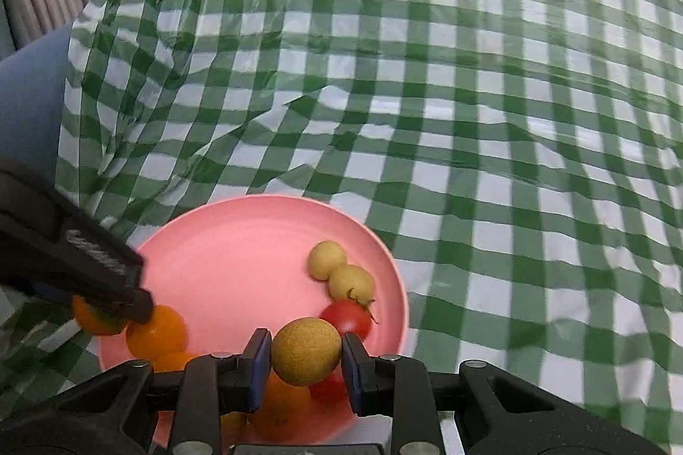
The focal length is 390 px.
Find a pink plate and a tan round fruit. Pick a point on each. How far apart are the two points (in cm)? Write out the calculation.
Pink plate: pixel (226, 263), depth ≈ 27.4 cm
Tan round fruit: pixel (306, 346), depth ≈ 12.9 cm
Offset in the image plane ≈ 6.3 cm
Depth offset = 27.4 − 12.9 = 14.5 cm
Total distance = √(offset in the image plane² + depth offset²) = √(6.3² + 14.5²) = 15.8 cm
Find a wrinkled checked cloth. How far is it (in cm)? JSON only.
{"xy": [498, 86], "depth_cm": 38.4}
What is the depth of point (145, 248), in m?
0.27
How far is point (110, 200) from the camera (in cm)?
33.1
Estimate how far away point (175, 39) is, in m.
0.42
